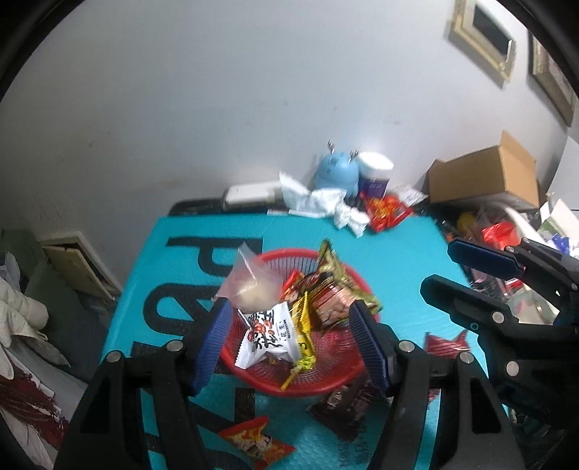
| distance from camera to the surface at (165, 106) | 32.0 cm. |
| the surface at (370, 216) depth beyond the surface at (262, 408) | 18.9 cm. |
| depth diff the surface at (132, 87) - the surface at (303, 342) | 5.7 cm. |
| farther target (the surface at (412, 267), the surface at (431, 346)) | The surface at (412, 267). |
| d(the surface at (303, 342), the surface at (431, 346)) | 15.0 cm. |
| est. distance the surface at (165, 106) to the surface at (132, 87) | 9.5 cm. |
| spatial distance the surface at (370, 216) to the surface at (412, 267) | 12.1 cm. |
